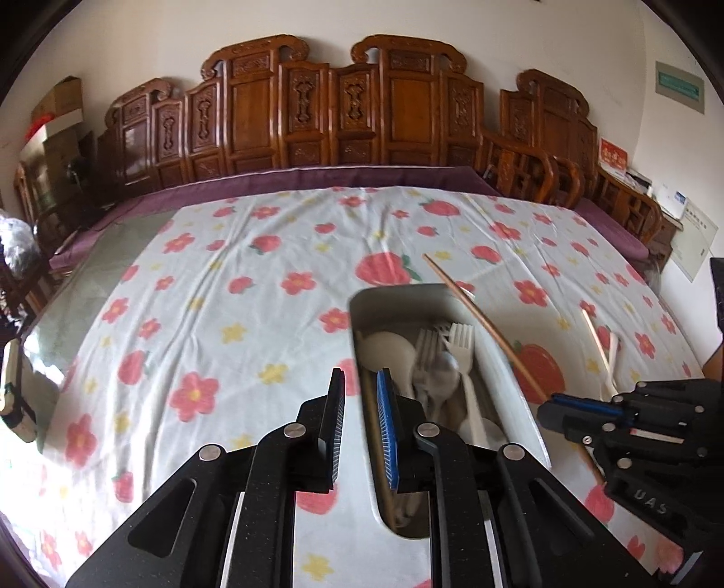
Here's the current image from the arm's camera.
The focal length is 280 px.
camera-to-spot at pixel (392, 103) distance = 94.3 centimetres
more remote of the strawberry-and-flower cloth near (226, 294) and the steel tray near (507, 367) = The strawberry-and-flower cloth
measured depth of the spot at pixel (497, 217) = 49.8 centimetres
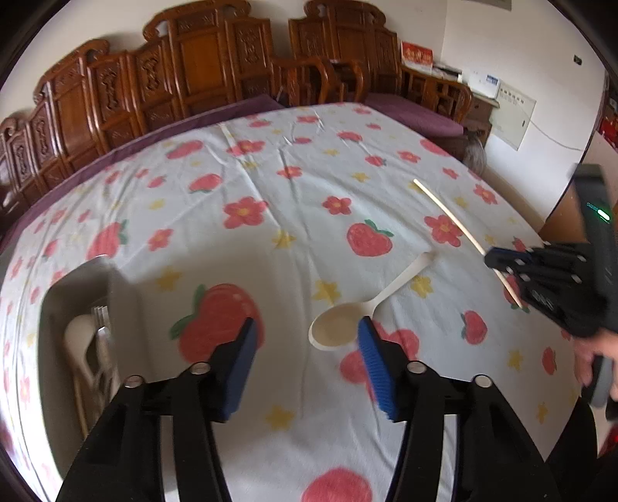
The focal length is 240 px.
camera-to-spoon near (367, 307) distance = 19.3 centimetres
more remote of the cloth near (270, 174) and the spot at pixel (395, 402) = The cloth near (270, 174)
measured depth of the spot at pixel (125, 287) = 16.5 centimetres
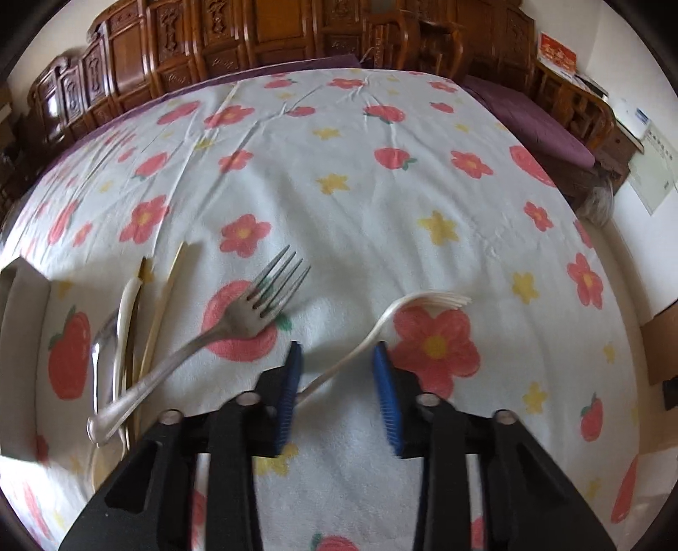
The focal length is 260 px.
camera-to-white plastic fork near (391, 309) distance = 13.6 centimetres
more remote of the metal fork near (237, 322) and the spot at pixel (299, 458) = The metal fork near (237, 322)
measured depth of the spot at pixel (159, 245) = 16.0 centimetres
